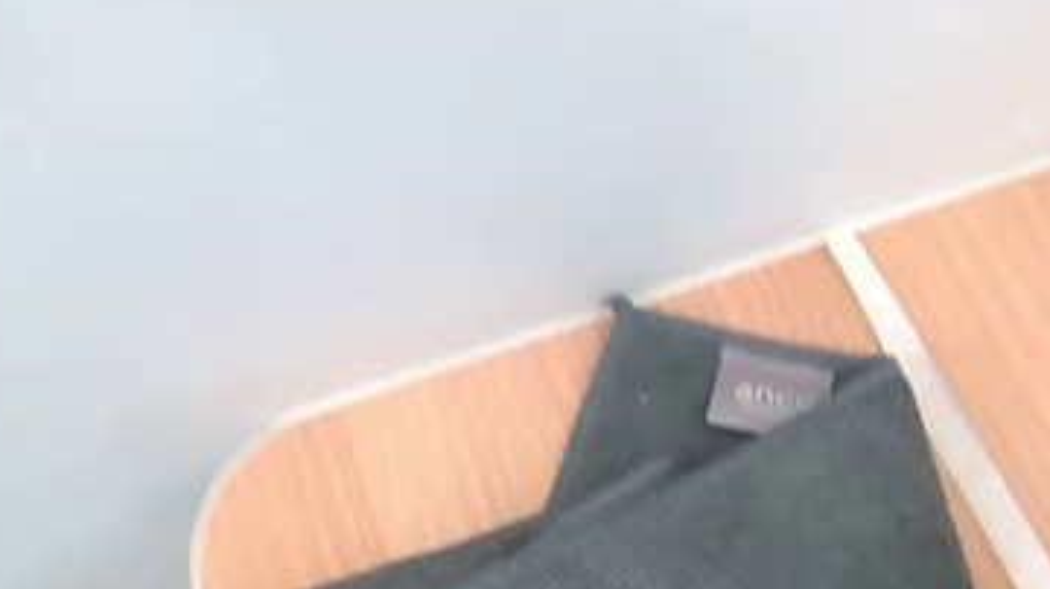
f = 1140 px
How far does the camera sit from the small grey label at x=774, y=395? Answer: About 356 mm.
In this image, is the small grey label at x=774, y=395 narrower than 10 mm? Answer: No.
